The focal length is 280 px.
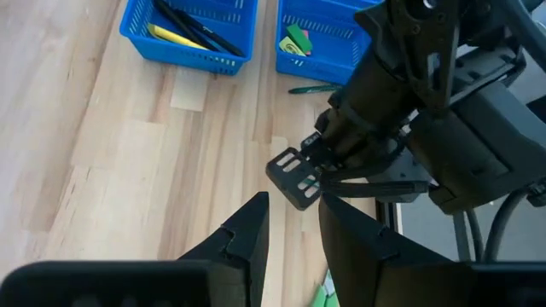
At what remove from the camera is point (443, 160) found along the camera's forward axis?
172 mm

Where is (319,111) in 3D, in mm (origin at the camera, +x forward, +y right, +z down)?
(410, 73, -65)

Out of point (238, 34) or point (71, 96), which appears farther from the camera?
point (238, 34)

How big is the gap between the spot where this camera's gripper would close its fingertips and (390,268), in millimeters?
54

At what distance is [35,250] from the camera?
0.915 ft

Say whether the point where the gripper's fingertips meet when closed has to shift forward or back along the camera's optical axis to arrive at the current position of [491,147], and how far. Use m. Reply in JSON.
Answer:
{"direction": "forward", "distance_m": 0.045}

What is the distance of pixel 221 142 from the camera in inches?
14.15

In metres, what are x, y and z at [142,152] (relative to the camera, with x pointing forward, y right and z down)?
(0.333, -0.153, -0.004)

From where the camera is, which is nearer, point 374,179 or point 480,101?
point 480,101

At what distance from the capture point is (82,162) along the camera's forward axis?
313mm

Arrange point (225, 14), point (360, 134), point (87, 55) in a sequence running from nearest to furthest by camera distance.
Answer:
point (360, 134)
point (87, 55)
point (225, 14)

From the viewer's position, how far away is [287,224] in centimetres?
34.9

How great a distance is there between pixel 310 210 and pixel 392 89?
212 millimetres

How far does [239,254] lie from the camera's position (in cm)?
6.1

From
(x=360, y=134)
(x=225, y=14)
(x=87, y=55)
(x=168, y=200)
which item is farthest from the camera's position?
(x=225, y=14)

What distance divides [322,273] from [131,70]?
0.356 m

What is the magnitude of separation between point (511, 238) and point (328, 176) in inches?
70.60

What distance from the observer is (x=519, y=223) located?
1518 mm

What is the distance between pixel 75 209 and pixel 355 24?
17.99 inches

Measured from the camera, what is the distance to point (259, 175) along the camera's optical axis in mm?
359

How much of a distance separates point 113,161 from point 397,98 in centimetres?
30.5

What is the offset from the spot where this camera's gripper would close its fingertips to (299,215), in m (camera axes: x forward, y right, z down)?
(0.246, 0.027, 0.059)

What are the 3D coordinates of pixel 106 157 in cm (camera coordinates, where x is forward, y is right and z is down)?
(32.1, -19.1, 0.2)

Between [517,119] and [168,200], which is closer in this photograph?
[517,119]

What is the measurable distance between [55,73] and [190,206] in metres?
0.232

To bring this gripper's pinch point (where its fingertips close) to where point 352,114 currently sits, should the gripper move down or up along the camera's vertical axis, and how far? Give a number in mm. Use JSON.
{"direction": "up", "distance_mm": 52}

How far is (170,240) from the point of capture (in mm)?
311
